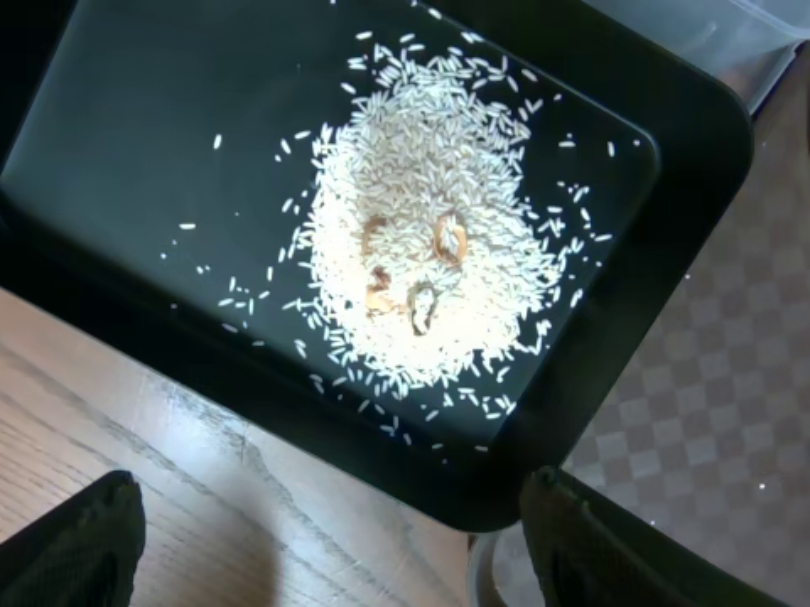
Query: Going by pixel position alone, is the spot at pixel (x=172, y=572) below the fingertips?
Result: Yes.
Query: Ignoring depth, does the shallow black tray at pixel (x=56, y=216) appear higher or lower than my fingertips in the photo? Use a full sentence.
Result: In the photo, the shallow black tray at pixel (x=56, y=216) appears higher than the fingertips.
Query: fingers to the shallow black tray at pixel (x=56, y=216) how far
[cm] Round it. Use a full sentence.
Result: The separation between the fingertips and the shallow black tray at pixel (x=56, y=216) measures 20 centimetres.
